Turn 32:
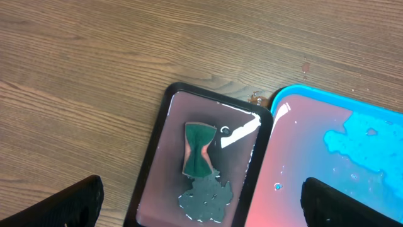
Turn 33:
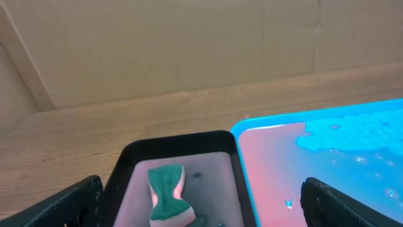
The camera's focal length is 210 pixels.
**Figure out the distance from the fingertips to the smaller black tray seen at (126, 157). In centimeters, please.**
28.3

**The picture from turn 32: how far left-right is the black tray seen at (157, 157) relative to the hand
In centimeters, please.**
left by 8.0

